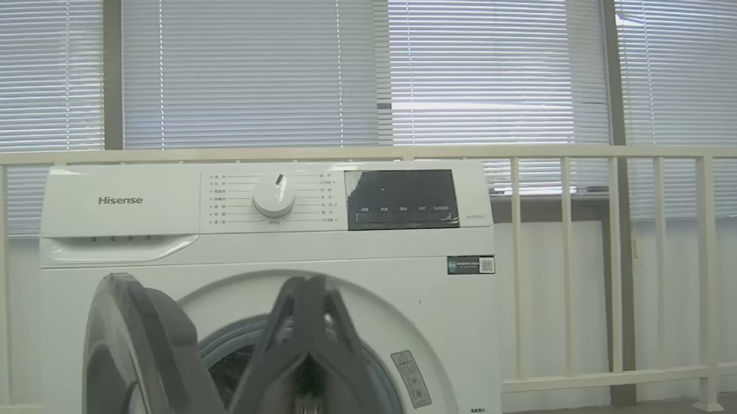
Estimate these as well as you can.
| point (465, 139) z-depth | 169.3 centimeters |
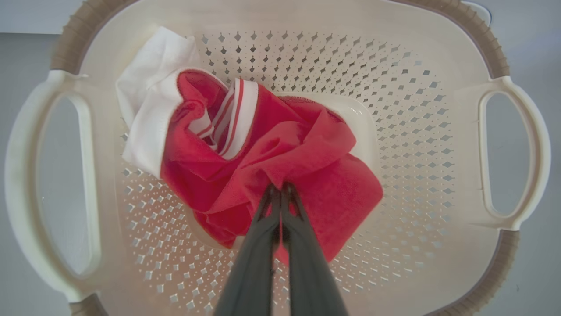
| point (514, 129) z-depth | 41.4 centimeters |
